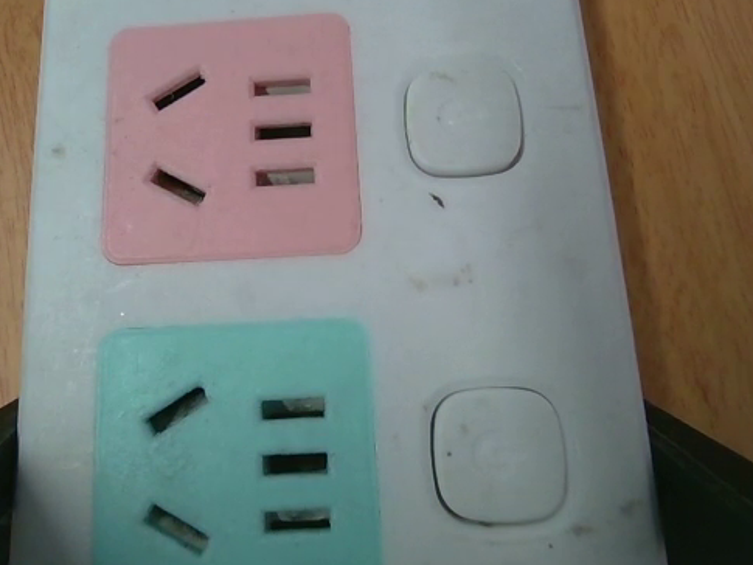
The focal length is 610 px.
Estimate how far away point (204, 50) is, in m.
0.09
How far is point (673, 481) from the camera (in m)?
0.07
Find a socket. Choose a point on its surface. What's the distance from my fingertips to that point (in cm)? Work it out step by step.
Where the fingertips would meet: at (328, 424), depth ≈ 9.5 cm
Socket: at (238, 467), depth ≈ 7.2 cm
Forward = object depth - fingertip depth = 7.2 - 9.5 = -2.3 cm
Right of the fingertips ≈ -1.1 cm
Down from the fingertips ≈ -0.3 cm
Distance = √(forward² + right² + down²) = √((-2.3)² + (-1.1)² + (-0.3)²) = 2.6 cm
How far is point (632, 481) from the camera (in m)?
0.07
